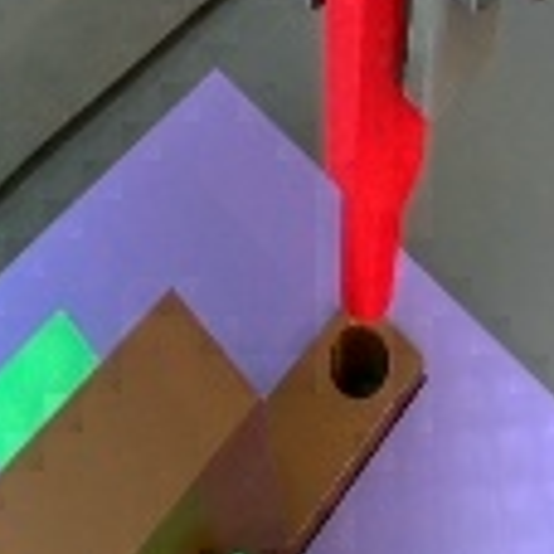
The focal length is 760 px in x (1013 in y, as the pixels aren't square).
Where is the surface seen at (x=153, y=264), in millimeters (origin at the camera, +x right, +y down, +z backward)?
(-43, -4, -275)

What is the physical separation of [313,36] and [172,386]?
0.844 ft

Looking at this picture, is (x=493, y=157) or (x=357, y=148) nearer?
(x=357, y=148)

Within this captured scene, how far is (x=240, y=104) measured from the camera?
0.994 ft

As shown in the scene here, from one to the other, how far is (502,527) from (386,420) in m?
0.041

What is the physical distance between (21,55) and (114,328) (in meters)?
0.145

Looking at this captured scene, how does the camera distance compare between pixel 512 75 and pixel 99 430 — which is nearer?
pixel 99 430

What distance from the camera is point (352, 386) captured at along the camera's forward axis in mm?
266

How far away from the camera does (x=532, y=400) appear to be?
0.239 meters

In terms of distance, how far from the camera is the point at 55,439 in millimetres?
161

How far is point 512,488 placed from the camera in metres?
0.228

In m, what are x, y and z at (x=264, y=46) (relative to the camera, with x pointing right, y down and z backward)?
(-0.006, -0.090, -0.392)

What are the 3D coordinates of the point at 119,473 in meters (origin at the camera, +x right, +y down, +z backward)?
(-0.031, 0.029, -0.157)

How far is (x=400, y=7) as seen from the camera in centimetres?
13.5

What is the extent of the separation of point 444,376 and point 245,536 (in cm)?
8.6

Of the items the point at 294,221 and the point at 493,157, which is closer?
the point at 294,221

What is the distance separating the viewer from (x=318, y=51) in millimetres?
387

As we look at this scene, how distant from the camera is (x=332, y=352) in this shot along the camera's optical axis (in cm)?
24.4

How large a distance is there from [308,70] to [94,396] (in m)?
0.244

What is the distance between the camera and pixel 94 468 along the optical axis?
158 millimetres

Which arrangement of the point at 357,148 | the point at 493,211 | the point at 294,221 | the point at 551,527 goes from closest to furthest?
1. the point at 357,148
2. the point at 551,527
3. the point at 294,221
4. the point at 493,211

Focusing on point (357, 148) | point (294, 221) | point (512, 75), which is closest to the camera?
point (357, 148)

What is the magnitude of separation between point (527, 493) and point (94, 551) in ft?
0.437
